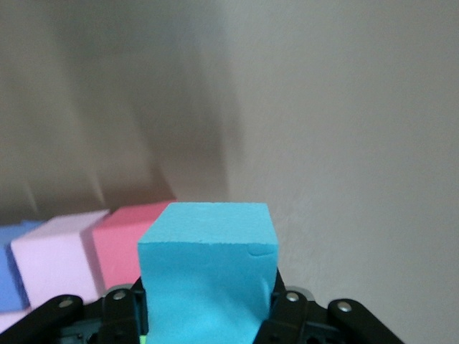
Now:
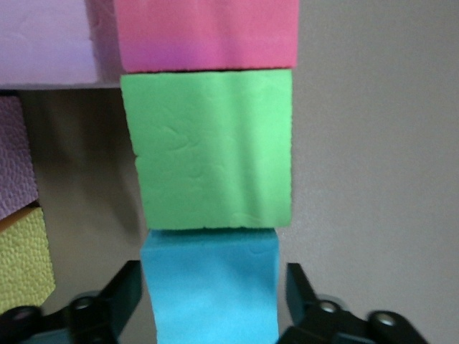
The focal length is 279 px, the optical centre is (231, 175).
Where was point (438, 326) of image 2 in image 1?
out of view
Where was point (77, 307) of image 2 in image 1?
on the gripper
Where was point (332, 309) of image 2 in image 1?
on the gripper
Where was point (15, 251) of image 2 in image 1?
out of view
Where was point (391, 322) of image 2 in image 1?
on the gripper
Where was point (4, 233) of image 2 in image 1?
out of view
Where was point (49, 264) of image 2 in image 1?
out of view
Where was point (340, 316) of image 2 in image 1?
on the gripper
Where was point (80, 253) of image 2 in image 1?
out of view
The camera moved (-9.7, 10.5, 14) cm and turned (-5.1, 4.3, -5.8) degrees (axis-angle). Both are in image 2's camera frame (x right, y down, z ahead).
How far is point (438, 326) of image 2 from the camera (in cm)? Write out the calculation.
Match in image 1: out of view, so can't triangulate
Depth by eye ≈ 20.8 cm
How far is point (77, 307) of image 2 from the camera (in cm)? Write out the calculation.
Match in image 1: it moves with the camera, so can't triangulate
Depth by eye ≈ 10.6 cm
